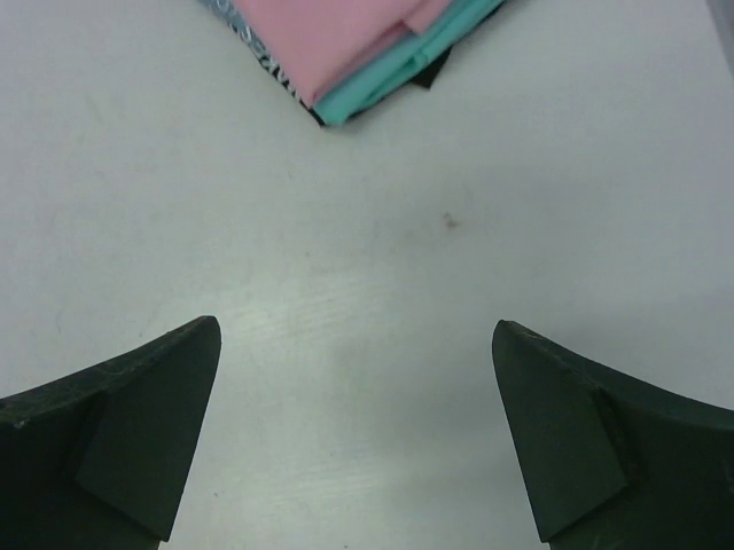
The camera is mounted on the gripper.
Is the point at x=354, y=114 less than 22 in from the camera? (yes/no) Yes.
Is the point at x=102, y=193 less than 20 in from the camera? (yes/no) Yes.
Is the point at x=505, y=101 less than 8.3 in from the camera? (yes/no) No.
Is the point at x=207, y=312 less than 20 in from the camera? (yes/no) Yes.
